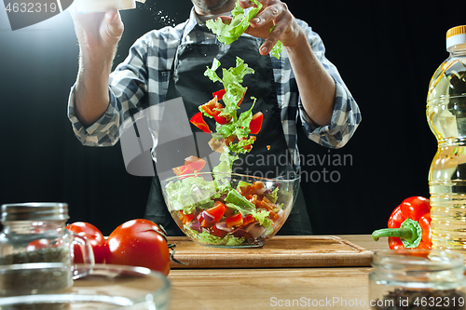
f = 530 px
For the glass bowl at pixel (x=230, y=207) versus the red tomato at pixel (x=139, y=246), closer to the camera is the red tomato.
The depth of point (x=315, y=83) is 109.4 cm.
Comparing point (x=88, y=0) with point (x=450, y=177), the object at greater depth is point (x=88, y=0).
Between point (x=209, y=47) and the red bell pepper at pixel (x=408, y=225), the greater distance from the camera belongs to point (x=209, y=47).
